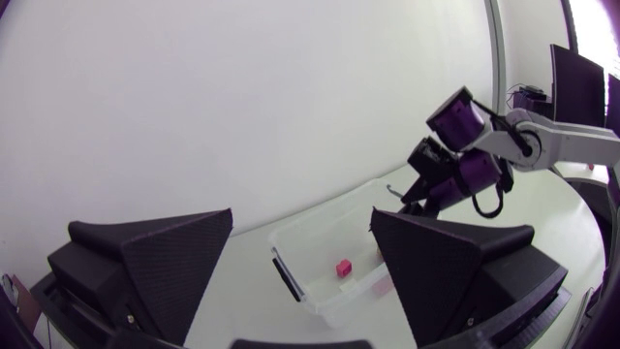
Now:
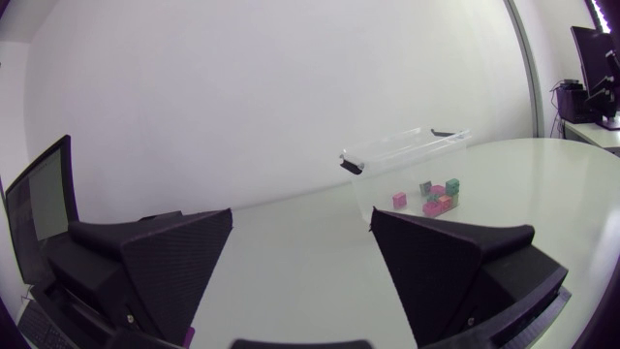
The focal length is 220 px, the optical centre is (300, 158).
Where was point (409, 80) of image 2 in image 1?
[356, 92]
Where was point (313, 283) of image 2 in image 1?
out of view
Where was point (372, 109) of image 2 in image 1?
[307, 132]
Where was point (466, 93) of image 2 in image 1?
[421, 101]
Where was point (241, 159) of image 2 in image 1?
[154, 207]
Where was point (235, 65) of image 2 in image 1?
[127, 88]
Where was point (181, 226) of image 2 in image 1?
on the gripper
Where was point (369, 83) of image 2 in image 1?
[305, 100]
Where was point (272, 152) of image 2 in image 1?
[187, 197]
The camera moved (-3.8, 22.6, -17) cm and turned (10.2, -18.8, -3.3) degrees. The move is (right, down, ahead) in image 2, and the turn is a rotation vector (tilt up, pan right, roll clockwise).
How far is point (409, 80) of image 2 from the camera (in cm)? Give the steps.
Match in image 1: (356, 92)
Lens distortion: too large to triangulate
Estimated depth ≈ 75.2 cm
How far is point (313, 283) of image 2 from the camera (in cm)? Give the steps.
Match in image 1: out of view, so can't triangulate
Estimated depth ≈ 34.2 cm
